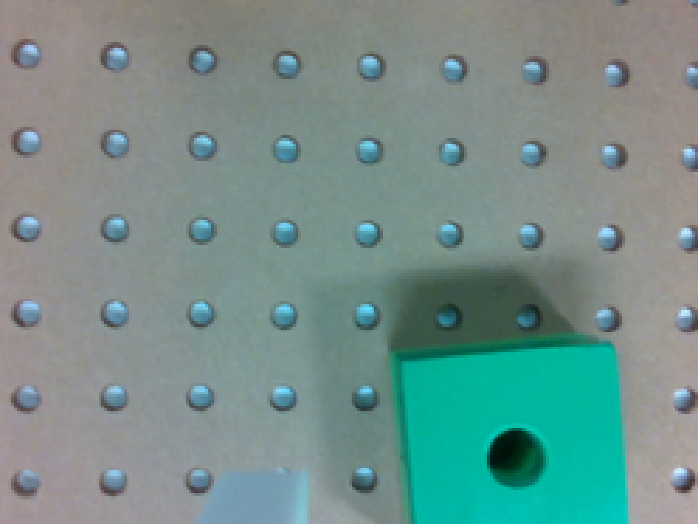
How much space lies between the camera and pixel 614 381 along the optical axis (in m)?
0.230

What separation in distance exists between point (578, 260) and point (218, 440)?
12.0cm

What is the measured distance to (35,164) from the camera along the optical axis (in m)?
0.249

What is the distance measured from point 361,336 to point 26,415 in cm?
9.9

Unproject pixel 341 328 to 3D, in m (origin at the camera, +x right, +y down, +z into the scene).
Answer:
(-0.002, 0.020, 0.255)

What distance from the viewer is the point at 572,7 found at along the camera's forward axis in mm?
260

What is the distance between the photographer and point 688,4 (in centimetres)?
26.3

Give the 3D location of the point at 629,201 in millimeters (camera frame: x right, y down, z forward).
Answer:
(84, -18, 262)

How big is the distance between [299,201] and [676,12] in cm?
12.7

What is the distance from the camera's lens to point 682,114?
0.863ft

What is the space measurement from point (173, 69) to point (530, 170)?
0.109 m

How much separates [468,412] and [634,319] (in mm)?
69

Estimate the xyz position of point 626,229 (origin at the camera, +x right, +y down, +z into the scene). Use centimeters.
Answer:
(8.4, -1.0, 26.2)

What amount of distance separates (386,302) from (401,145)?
0.154ft

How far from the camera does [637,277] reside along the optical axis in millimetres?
262

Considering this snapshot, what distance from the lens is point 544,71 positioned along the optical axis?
0.260 metres

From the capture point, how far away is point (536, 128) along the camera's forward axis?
259 mm

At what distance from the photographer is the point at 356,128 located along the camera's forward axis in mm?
255
